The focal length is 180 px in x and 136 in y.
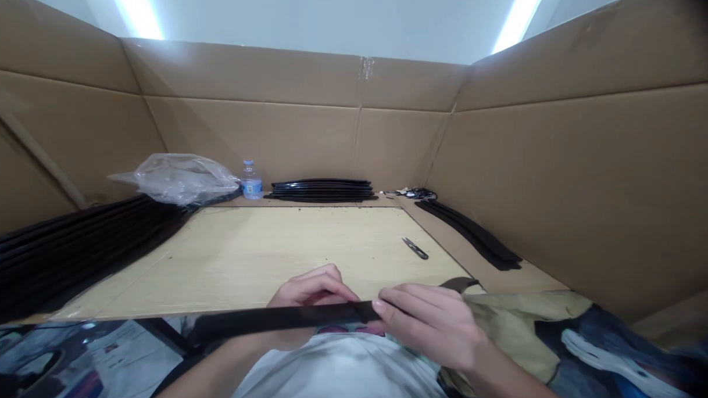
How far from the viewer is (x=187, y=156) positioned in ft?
1.630

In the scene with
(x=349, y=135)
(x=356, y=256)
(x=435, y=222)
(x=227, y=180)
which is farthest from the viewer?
(x=349, y=135)

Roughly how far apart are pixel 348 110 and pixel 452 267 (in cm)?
71.3

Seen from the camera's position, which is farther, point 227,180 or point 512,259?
point 227,180

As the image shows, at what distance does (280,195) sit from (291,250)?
35.6 cm

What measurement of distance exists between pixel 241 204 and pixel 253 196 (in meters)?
0.061

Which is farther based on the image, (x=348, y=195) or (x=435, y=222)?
(x=348, y=195)

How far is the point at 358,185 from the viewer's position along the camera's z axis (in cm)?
79.2

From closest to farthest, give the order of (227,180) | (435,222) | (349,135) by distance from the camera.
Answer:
(227,180) → (435,222) → (349,135)

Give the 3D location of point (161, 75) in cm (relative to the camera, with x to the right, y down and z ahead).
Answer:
(-60.1, -51.2, 50.9)

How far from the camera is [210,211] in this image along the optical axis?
1.912 ft

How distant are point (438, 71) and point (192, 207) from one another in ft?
3.357

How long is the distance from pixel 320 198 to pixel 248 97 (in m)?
0.526

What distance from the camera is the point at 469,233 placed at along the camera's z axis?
584mm

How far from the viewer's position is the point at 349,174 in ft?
2.703

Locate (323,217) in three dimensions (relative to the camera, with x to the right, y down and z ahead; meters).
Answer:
(-0.104, 0.083, 0.609)

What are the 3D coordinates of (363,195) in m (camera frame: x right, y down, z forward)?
(0.036, -0.020, 0.792)

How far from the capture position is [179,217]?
516mm

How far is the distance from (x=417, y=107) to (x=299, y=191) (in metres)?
0.616

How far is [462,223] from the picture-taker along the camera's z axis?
63.3 centimetres

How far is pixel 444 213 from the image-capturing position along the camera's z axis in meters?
0.704

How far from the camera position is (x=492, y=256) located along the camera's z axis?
0.486 meters

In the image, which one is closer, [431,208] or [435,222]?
[435,222]
